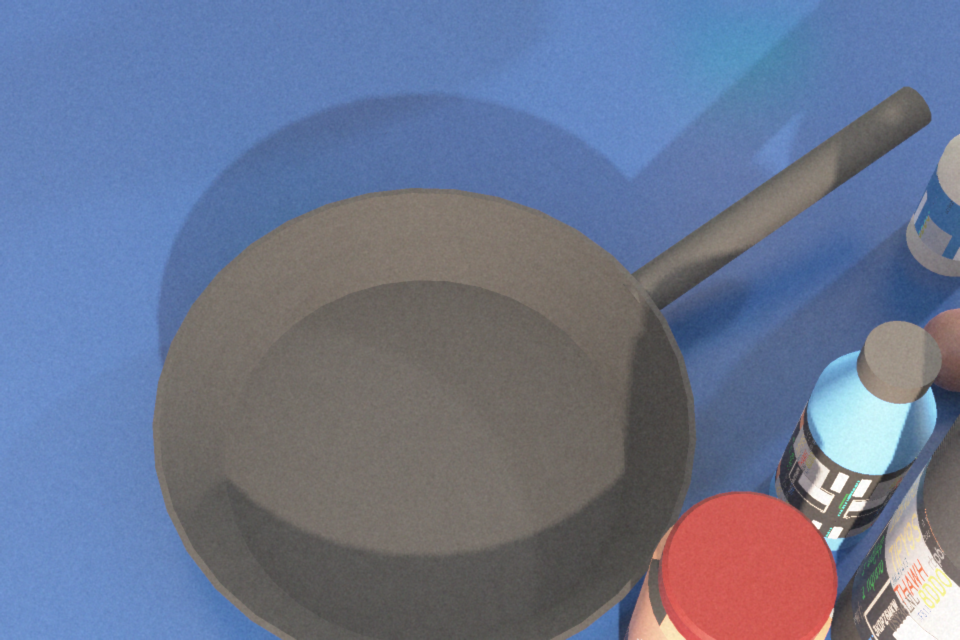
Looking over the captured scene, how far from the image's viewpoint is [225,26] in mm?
863

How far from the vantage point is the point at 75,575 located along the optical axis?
70.3 centimetres

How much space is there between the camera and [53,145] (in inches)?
32.27

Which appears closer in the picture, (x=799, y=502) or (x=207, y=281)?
(x=799, y=502)

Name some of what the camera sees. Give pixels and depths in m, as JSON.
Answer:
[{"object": "bottle", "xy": [861, 432], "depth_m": 0.631}]

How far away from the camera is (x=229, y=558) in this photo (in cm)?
68.4

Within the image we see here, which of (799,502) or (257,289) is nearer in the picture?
(799,502)

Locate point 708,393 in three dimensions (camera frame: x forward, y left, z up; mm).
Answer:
(760, -110, -35)

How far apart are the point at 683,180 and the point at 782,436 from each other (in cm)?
15.2

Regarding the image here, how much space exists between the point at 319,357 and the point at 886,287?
0.936 feet

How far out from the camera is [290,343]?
761 mm

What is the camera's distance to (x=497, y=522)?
2.357 feet

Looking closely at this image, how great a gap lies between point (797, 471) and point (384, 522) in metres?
0.19

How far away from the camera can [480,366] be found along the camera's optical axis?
2.488 feet

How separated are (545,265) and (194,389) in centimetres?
17.7

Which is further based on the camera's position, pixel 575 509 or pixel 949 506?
pixel 575 509

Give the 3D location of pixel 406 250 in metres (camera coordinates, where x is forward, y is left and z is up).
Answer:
(0.772, 0.036, 0.034)

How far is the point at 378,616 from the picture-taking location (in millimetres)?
694
